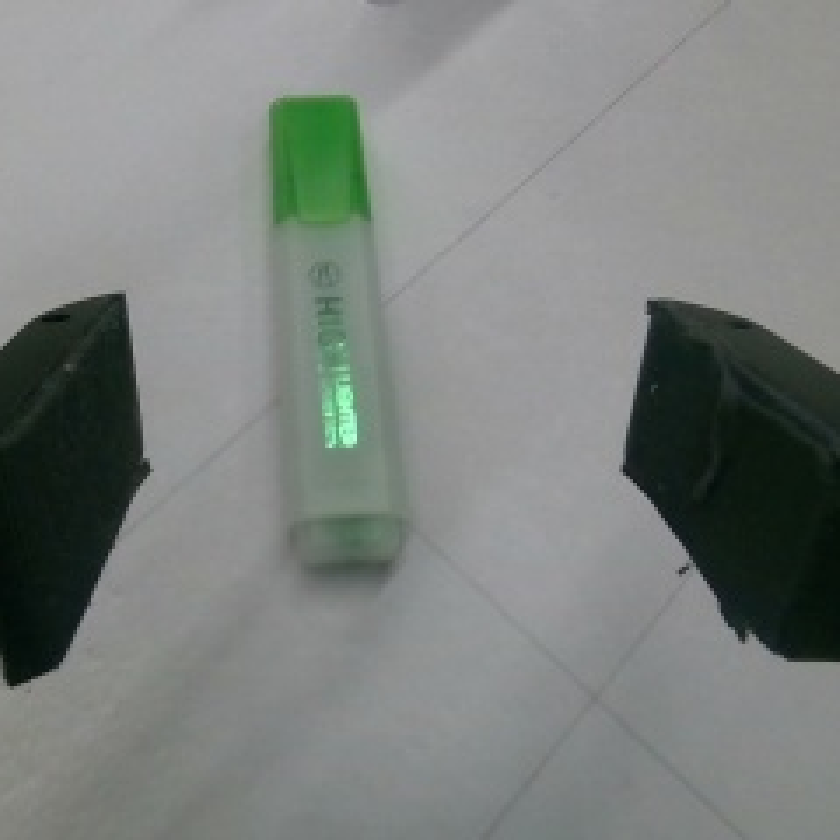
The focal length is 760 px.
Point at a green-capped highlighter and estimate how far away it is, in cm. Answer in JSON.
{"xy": [344, 467], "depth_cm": 15.8}
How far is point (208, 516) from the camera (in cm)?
16.6
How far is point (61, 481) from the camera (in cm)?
8.4
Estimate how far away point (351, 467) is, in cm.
15.8
